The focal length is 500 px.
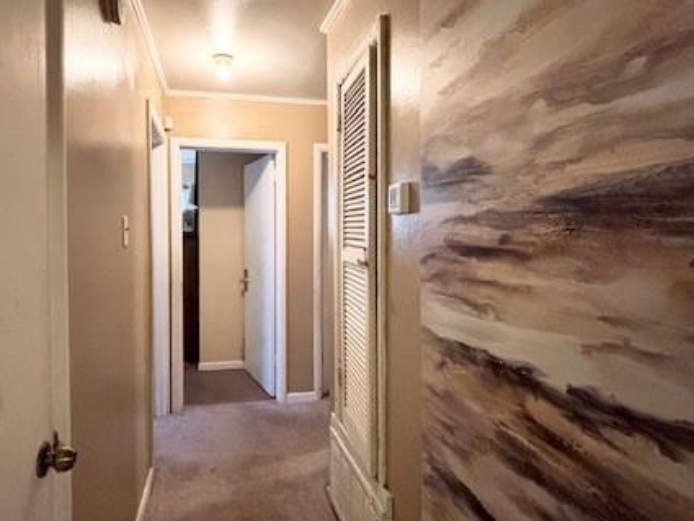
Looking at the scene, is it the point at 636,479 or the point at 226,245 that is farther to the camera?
the point at 226,245

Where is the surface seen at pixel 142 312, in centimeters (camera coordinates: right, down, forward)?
(-103, 26, 241)

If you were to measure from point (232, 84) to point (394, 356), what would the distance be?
2349mm

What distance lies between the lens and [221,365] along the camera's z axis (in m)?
4.70

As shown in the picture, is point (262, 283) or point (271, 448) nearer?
point (271, 448)

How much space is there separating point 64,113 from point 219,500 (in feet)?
6.79

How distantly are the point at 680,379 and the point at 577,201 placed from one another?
28cm

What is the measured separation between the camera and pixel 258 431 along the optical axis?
10.6 ft

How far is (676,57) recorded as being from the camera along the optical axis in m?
0.64

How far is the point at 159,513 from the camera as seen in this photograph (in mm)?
2277

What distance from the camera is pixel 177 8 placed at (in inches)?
83.2

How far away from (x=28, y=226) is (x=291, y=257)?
290cm

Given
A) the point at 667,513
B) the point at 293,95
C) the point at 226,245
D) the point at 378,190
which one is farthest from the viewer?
the point at 226,245

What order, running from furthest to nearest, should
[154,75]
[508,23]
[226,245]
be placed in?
[226,245] → [154,75] → [508,23]

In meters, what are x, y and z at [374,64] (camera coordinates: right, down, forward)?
(0.09, -0.68, 1.71)

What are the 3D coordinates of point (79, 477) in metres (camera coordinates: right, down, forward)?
(-0.67, 0.54, 1.20)

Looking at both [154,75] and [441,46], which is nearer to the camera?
[441,46]

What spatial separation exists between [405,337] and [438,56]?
81 cm

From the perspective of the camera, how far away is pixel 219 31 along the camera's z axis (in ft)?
7.80

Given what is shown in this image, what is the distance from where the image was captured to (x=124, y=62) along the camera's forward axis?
1798 mm

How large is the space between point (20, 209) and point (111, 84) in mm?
935

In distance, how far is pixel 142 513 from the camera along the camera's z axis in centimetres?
223

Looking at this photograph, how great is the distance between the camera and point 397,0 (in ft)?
5.13
